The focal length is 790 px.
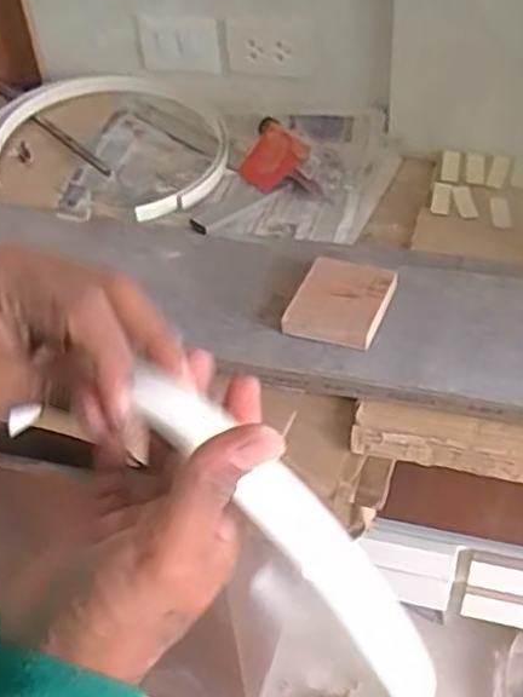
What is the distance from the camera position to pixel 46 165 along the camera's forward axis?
45.09 inches

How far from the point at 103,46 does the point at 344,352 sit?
2.327 ft

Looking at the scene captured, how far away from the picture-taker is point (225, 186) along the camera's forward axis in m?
1.118

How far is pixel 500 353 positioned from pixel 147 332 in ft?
1.762

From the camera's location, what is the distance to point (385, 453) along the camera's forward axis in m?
0.781

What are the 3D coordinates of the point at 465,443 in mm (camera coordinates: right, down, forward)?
(197, 94, 753)

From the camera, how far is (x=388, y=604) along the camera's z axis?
361mm

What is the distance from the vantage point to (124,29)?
50.06 inches

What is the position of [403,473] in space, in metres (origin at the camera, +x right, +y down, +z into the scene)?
(0.146, 0.131, 0.796)

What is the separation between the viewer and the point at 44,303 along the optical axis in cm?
35.0

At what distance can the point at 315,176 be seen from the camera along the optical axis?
107.0 cm

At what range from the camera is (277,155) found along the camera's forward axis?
3.620 feet

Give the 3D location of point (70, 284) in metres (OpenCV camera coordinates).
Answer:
(-0.081, -0.025, 0.352)

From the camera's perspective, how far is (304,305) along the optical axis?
2.834 feet
